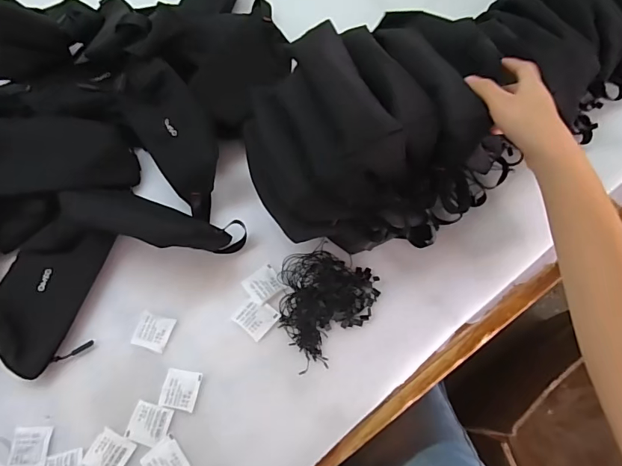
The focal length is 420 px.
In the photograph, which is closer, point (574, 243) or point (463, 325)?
point (574, 243)

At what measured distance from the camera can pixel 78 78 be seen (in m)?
0.597

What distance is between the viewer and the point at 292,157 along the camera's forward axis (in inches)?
17.06

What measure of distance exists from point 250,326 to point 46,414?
0.234 metres

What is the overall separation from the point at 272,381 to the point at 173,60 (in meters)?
0.408

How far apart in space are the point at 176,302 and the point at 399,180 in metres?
0.293

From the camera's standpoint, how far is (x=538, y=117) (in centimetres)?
37.3

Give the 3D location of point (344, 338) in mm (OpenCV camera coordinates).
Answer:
(38, 119, 475)

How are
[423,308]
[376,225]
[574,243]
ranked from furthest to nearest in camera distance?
[423,308], [376,225], [574,243]

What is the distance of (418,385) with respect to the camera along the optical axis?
45.8cm

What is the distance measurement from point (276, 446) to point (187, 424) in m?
0.096

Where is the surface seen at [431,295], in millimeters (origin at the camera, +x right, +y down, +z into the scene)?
(143, 74, 498)

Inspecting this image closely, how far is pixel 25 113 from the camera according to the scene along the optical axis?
537 millimetres

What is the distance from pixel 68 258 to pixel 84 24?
0.334m

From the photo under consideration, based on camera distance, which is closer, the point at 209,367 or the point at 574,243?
the point at 574,243

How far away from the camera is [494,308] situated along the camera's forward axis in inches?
19.16

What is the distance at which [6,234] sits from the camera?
1.734 ft

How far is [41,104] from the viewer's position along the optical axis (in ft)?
1.797

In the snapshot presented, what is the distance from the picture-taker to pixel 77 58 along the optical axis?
0.604 meters

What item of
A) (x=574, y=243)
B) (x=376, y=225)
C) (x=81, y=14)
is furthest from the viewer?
(x=81, y=14)

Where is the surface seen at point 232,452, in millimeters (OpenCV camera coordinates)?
(-81, 225, 432)

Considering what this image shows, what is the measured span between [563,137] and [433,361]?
0.861 ft

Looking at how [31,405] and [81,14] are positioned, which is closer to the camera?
[31,405]
